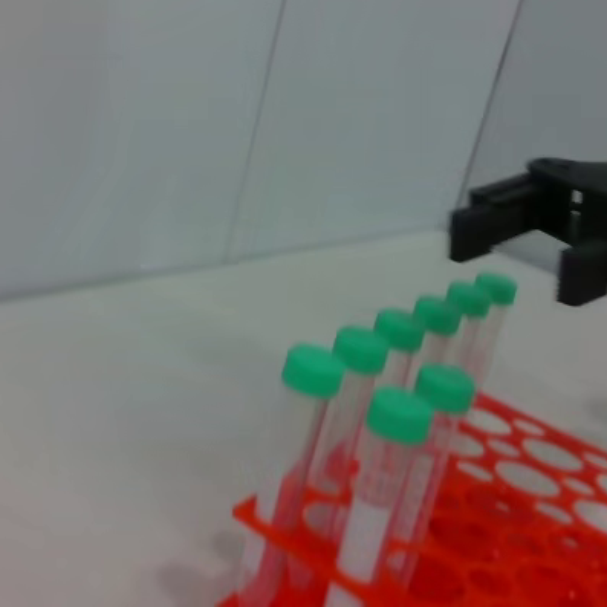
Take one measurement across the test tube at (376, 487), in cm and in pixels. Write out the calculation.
Actual size ≈ 6.9 cm
Opposite edges: (347, 574), (408, 392)
Size in the image = √((408 - 347)² + (574 - 392)²) = 192 px
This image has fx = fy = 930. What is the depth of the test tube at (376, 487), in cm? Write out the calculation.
Distance = focal length · actual size / size in the image = 930 · 6.9 / 192 = 33.4 cm
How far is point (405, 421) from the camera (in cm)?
30.5
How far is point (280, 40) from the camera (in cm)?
70.2
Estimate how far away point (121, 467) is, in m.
0.455
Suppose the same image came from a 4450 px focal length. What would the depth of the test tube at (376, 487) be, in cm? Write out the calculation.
Distance = focal length · actual size / size in the image = 4450 · 6.9 / 192 = 159.9 cm
